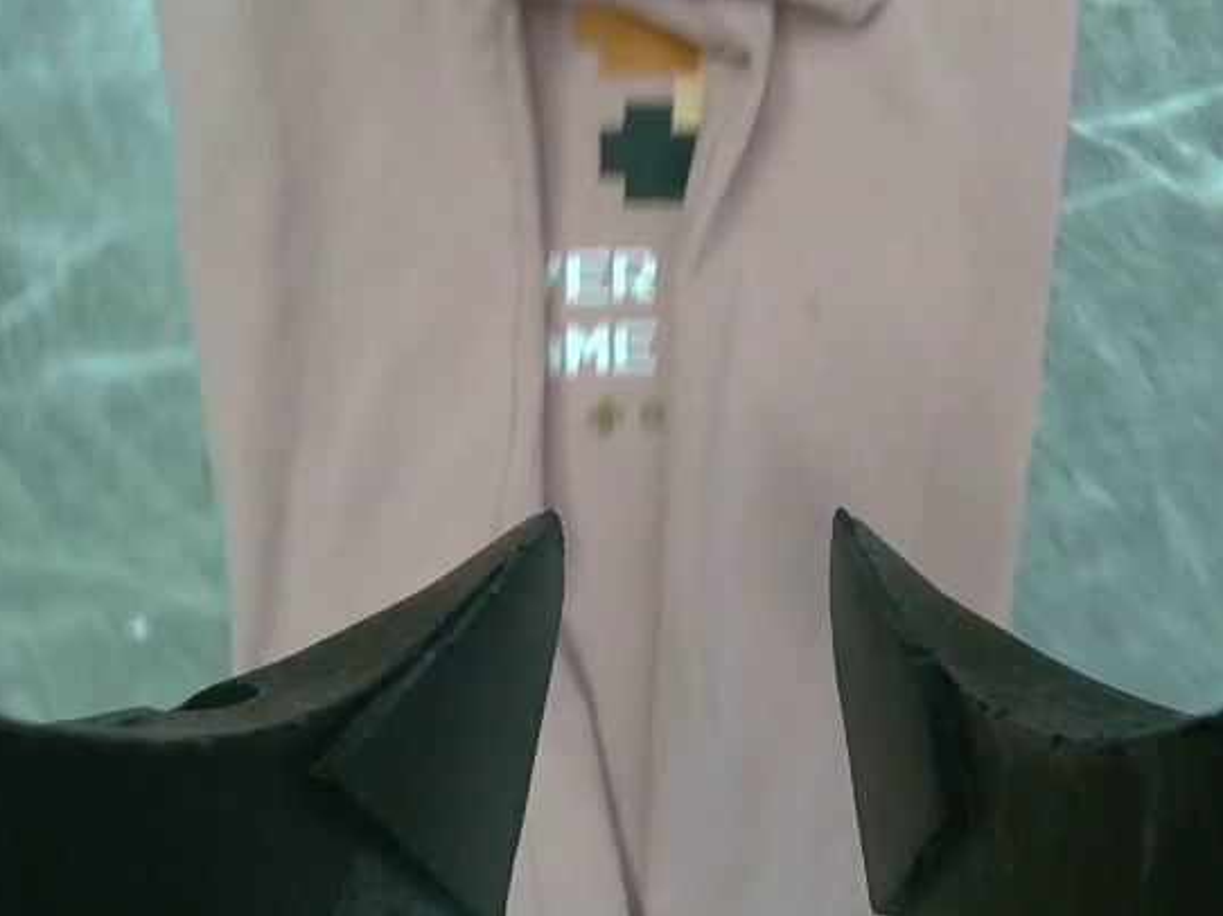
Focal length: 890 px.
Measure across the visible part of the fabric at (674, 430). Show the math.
Physical span ≈ 24.9 cm
Edge pixels: (210, 430), (1030, 430)
Span in pixels = 1030 - 210 = 820 px
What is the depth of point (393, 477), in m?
0.268
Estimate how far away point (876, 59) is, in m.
0.247
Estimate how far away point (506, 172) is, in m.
0.248
